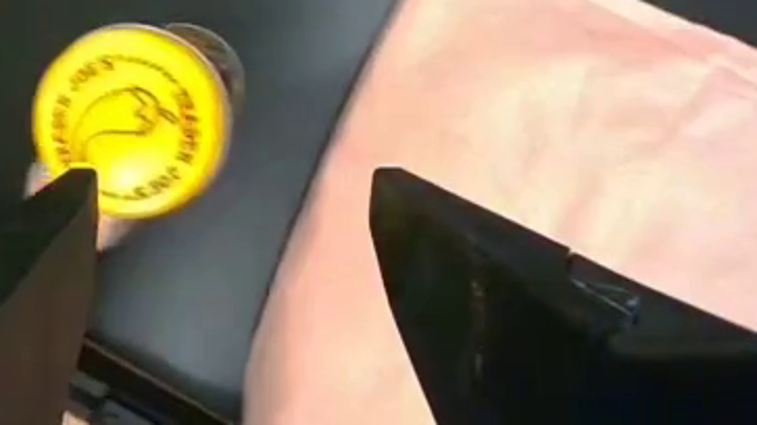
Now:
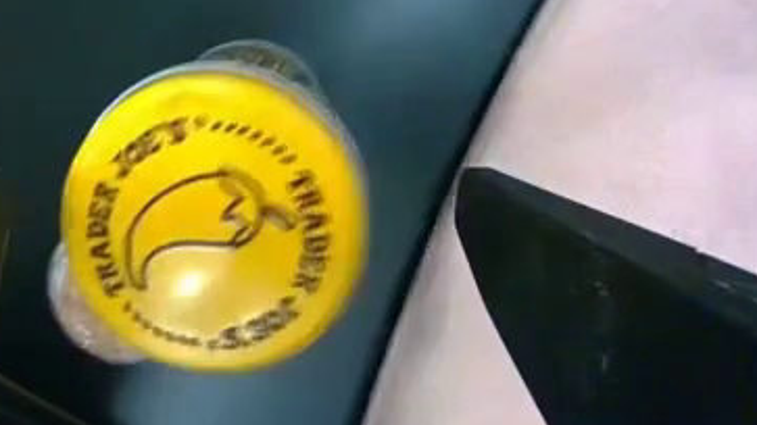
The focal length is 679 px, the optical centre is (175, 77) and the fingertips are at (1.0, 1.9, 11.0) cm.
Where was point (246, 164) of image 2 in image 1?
[149, 84]
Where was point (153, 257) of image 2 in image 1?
[90, 140]
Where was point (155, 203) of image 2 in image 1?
[94, 105]
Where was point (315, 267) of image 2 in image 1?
[190, 148]
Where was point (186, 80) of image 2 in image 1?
[118, 31]
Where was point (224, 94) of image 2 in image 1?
[140, 41]
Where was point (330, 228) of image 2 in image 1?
[199, 124]
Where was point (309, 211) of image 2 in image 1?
[186, 113]
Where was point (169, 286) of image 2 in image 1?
[100, 159]
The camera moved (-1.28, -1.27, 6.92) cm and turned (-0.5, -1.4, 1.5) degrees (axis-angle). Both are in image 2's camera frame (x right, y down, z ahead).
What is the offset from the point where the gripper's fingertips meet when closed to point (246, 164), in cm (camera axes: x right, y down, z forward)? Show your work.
Same point in image 1: (149, 84)
Lens distortion: small
Without the rotation = (149, 84) rotated by (0.5, 1.4, -1.5) degrees = (166, 79)
Shift in y = 79 - 164 = -85 px
Pixels from centre = 79 - 77 = 2 px
Depth = (focal length · move down - pixels from centre · move ahead) / shift = (679 · (-1.27) - 2 · 6.92) / (-85) = (-862.33 - 13.84) / (-85) = -876.17 / (-85) = 10.3 cm
Right of the camera = (x - centre x) · depth / focal length = (246 - 175) · 10.3 / 679 = 1.1 cm
Down from the camera = (y - centre y) · depth / focal length = (164 - 77) · 10.3 / 679 = 1.3 cm
From the fingertips = (right, down, depth) - fingertips = (1.1, 1.3, 10.3) - (1.0, 1.9, 11.0) = (0.1, -0.6, -0.7) cm
Between the fingers? yes
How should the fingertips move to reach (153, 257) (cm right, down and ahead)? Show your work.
Same point in image 1: (90, 140)
Lens distortion: small
Without the rotation = (90, 140) rotated by (0.5, 1.4, -1.5) degrees = (108, 136)
Shift in y = 136 - 257 = -121 px
Pixels from centre = 136 - 77 = 59 px
Depth = (focal length · move down - pixels from centre · move ahead) / shift = (679 · (-1.27) - 59 · 6.92) / (-121) = (-862.33 - 408.28) / (-121) = -1270.61 / (-121) = 10.5 cm
Right of the camera = (x - centre x) · depth / focal length = (153 - 175) · 10.5 / 679 = -0.3 cm
Down from the camera = (y - centre y) · depth / focal length = (257 - 77) · 10.5 / 679 = 2.8 cm
From the fingertips = (right, down, depth) - fingertips = (-0.3, 2.8, 10.5) - (1.0, 1.9, 11.0) = (-1.3, 0.9, -0.5) cm
Between the fingers? yes
